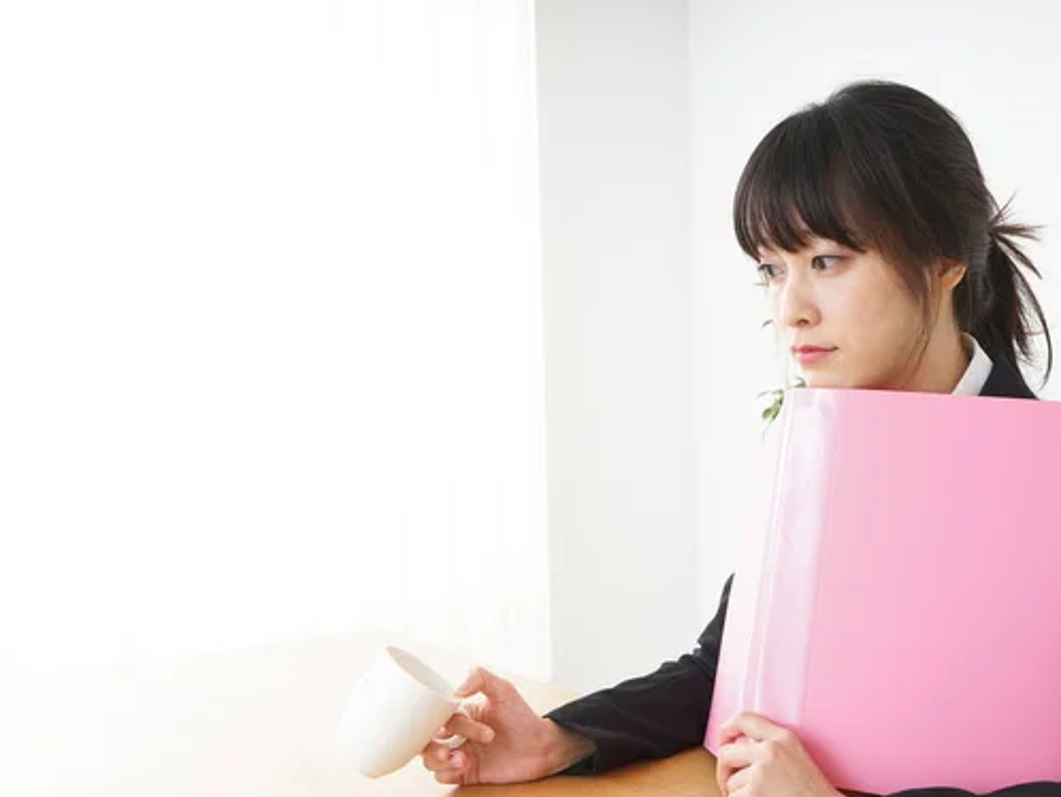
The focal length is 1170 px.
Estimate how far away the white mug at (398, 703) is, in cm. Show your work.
Edges: (430, 665), (352, 771)
True size ≈ 9.1 cm
Size in pixels = √((430 − 352)² + (771 − 665)²) = 132 px
Depth = focal length × true size / size in pixels = 1170 × 9.1 / 132 = 80.7 cm
